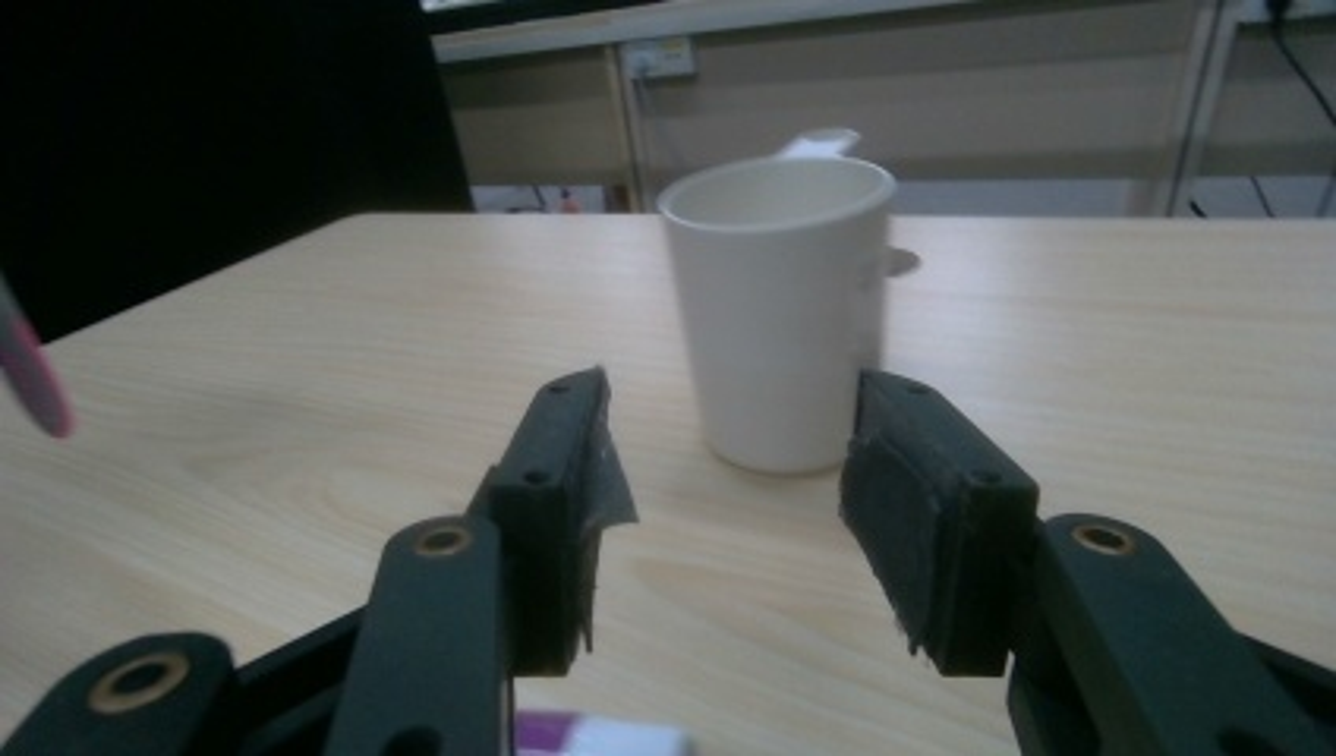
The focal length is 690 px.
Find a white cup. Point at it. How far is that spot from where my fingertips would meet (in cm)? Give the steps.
Where the fingertips would meet: at (721, 418), depth ≈ 11.2 cm
White cup: at (786, 366), depth ≈ 22.3 cm
Ahead = object depth - fingertip depth = 22.3 - 11.2 = 11.1 cm
Right of the fingertips ≈ 3.0 cm
Down from the fingertips ≈ -1.0 cm
Distance = sqrt(ahead^2 + right^2 + down^2) = sqrt(11.1^2 + 3.0^2 + (-1.0)^2) = 11.5 cm
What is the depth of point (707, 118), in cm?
165.0
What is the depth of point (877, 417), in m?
0.09
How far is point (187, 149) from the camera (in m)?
1.27
